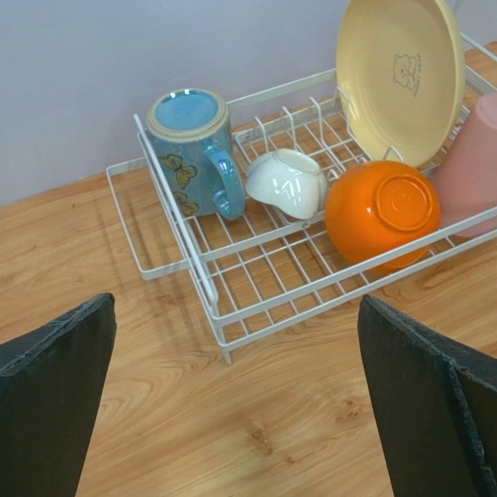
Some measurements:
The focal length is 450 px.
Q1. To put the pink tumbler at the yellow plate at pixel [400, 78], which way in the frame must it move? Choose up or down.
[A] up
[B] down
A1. [A]

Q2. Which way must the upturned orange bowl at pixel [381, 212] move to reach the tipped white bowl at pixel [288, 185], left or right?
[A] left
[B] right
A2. [A]

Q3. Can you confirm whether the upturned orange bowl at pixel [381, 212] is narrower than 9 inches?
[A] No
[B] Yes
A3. [B]

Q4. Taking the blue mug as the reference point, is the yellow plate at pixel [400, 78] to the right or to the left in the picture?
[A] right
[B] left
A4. [A]

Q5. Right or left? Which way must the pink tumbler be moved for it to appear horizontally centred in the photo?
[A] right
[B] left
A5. [B]

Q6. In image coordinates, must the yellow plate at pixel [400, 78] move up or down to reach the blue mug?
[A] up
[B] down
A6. [B]

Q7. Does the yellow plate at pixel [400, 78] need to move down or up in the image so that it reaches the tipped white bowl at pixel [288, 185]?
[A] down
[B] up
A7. [A]

